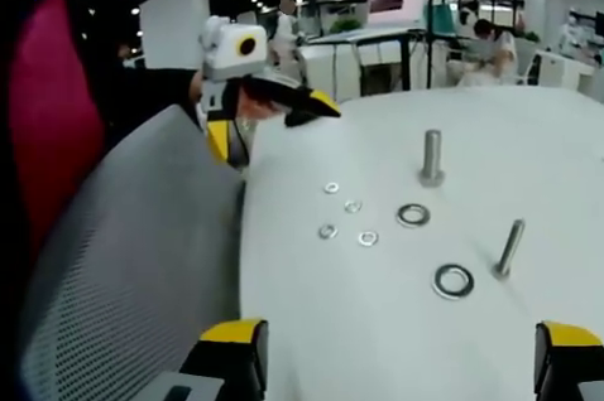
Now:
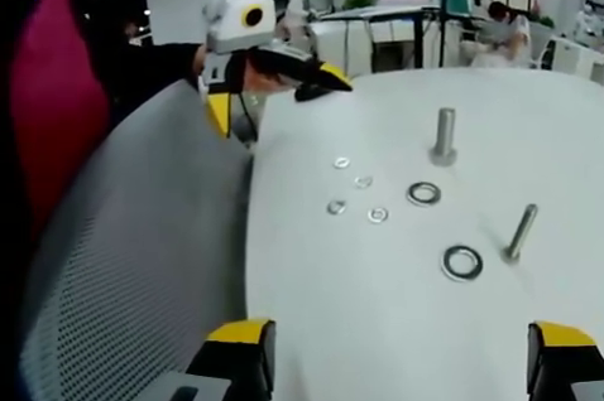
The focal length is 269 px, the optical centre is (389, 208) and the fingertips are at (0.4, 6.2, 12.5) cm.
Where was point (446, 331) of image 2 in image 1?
[439, 347]
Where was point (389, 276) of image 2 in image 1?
[381, 296]
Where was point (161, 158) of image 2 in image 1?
[156, 183]
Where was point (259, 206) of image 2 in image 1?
[252, 230]
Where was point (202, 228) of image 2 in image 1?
[198, 253]
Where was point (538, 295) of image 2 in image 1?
[530, 306]
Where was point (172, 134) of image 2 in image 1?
[166, 158]
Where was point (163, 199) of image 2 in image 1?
[159, 224]
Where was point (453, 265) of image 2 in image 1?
[444, 284]
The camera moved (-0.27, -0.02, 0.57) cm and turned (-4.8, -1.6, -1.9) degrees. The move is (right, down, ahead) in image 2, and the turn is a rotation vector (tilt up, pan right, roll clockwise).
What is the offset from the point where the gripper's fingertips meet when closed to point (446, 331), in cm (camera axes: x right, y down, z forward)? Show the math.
Match in image 1: (439, 347)
Lens distortion: too large to triangulate
Depth: about 17.2 cm
Right of the camera: about 4.0 cm
Down from the camera: about 8.6 cm
From the fingertips = (right, down, depth) - fingertips = (4.0, 8.6, 17.2) - (0.4, 6.2, 12.5) = (3.6, 2.4, 4.7) cm
If I closed now, would that point be between the fingertips? no
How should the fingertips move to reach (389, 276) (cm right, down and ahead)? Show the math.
Match in image 1: (381, 296)
Lens distortion: small
With the camera's turn undone = (381, 296) rotated by (4.8, 1.6, 1.9) degrees = (386, 271)
Shift in y = 271 - 276 = -5 px, too small to triangulate
Depth: about 20.7 cm
Right of the camera: about 0.0 cm
Down from the camera: about 5.4 cm
From the fingertips = (right, down, depth) - fingertips = (0.0, 5.4, 20.7) - (0.4, 6.2, 12.5) = (-0.4, -0.8, 8.2) cm
If I closed now, would that point be between the fingertips? no
